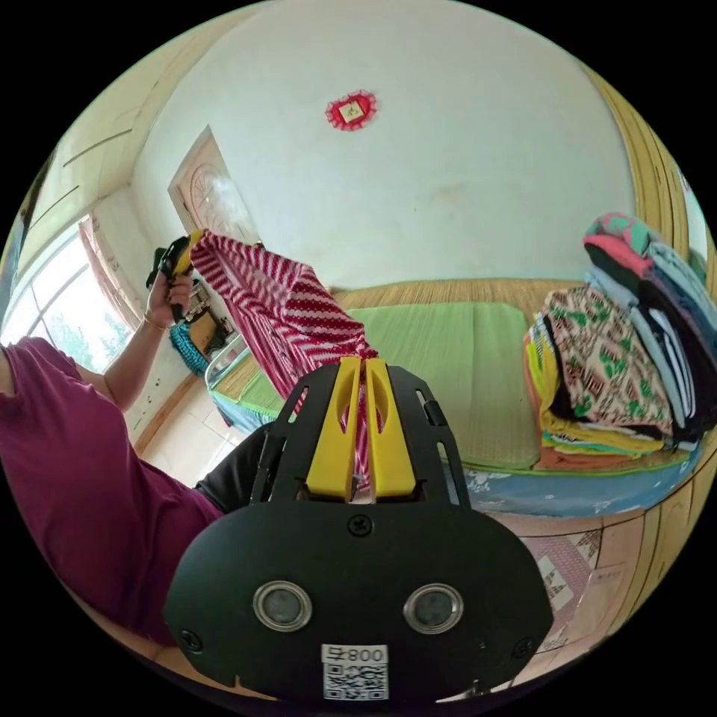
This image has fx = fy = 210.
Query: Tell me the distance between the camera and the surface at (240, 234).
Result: Approximately 2.0 m.
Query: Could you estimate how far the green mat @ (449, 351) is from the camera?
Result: Approximately 0.9 m.
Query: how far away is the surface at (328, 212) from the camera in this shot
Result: Approximately 1.4 m.
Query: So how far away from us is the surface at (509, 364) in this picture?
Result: Approximately 0.7 m.
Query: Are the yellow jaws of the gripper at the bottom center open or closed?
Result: The jaws are closed, or nearly so.
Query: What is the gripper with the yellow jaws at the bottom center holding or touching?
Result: It is holding a red and white patterned garment.
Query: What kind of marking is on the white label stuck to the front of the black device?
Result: A QR code with printed characters
